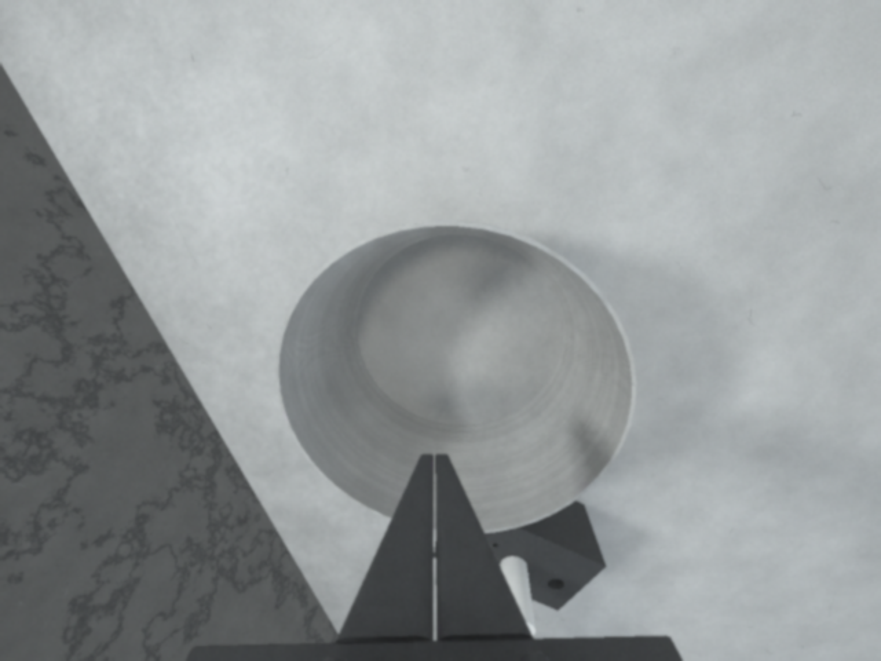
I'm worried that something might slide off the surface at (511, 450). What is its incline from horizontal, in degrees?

approximately 81°

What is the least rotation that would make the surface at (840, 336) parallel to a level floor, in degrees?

approximately 0°

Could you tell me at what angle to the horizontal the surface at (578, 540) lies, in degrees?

approximately 90°

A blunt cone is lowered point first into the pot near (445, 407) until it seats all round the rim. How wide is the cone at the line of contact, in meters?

approximately 0.15 m

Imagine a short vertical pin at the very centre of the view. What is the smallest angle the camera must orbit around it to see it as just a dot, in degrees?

approximately 22°

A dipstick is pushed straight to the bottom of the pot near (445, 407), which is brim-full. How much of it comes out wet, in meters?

approximately 0.07 m

